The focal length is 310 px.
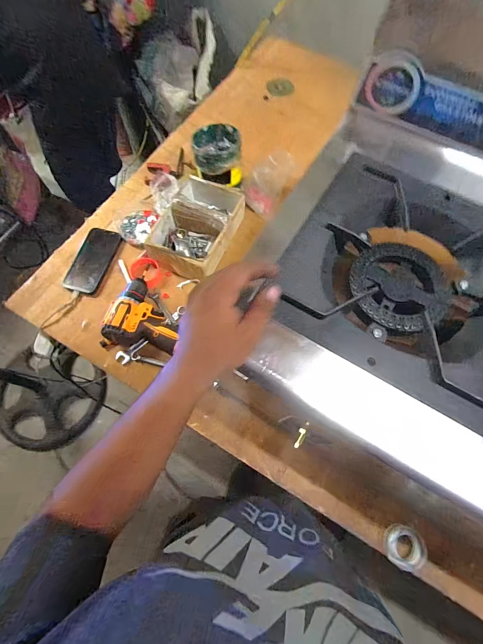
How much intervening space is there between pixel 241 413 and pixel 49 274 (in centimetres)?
53.4

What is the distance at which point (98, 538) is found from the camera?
0.316 meters

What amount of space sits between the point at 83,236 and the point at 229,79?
0.696 m

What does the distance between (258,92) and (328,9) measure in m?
0.287

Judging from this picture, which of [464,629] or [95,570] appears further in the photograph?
[464,629]

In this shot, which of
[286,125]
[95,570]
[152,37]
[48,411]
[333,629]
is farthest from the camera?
[48,411]

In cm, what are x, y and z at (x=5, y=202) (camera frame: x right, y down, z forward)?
(-112.8, -57.0, 146.4)

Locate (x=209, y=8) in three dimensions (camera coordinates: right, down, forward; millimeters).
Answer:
(-112, -1082, 1060)

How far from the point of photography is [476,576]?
0.505 meters

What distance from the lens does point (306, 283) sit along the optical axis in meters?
0.374

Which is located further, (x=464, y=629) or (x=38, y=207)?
(x=38, y=207)

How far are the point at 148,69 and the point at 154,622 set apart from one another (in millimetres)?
1543

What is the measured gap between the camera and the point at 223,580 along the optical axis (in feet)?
0.837

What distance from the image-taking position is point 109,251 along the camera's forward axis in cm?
72.2

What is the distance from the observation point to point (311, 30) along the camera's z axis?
3.094 feet

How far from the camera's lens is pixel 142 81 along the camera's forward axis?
3.882 feet

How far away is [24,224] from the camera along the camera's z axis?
1543 millimetres

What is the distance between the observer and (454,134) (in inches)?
17.10

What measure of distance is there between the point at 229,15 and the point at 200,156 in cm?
79.6

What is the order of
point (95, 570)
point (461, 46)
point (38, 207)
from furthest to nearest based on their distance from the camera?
point (38, 207), point (461, 46), point (95, 570)

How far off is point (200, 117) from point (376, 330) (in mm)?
867

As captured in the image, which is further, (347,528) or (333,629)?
(347,528)

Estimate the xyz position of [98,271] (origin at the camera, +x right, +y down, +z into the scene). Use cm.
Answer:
(-32.9, -11.7, 70.6)
